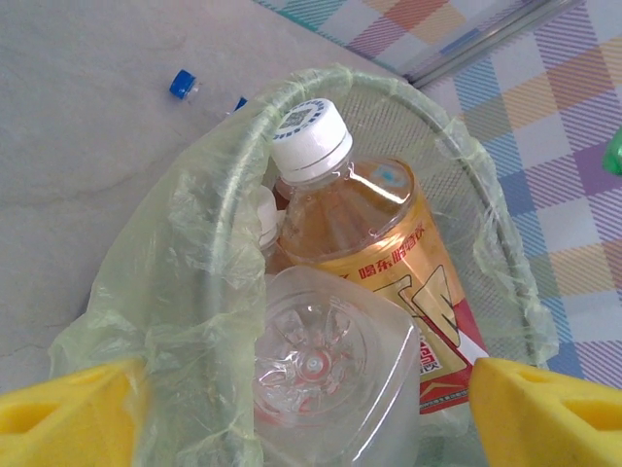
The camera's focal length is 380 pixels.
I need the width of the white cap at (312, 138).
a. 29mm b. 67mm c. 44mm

a

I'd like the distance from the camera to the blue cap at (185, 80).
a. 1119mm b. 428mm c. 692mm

b

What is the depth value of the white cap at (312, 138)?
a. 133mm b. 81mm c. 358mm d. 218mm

a

